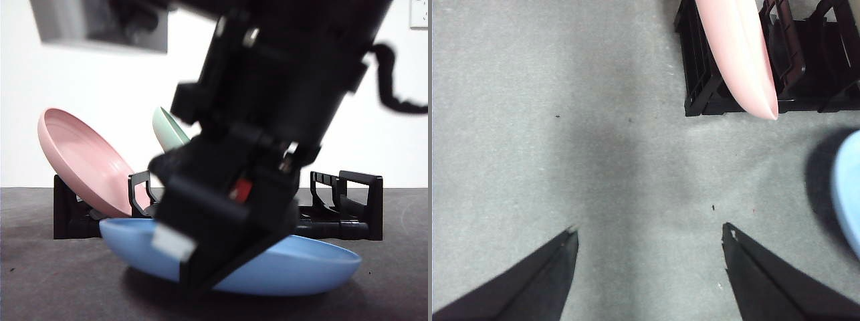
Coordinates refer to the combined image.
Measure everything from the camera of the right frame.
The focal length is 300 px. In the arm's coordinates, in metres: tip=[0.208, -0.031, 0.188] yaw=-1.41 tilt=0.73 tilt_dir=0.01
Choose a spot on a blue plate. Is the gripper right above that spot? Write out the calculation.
Blue plate: at (850, 194)
Spot straight below the gripper: (627, 258)
Error right in the picture ~ 0.239 m
Error up in the picture ~ 0.068 m
Picture right, in the arm's axes = (cos(yaw), sin(yaw)) = (cos(-1.41), sin(-1.41)) = (0.160, -0.987)
Picture up, in the arm's axes = (-sin(yaw), cos(yaw)) = (0.987, 0.160)
Move = error right * picture right + error up * picture up = 0.239 * (0.160, -0.987) + 0.068 * (0.987, 0.160) = (0.105, -0.225) m
Goal = tip + move = (0.208, -0.031) + (0.105, -0.225) = (0.313, -0.256) m
Length of the move = sqrt(0.105**2 + (-0.225)**2) = 0.248 m
Lined up (within 0.02 m)? 0.248 >= 0.02, so no
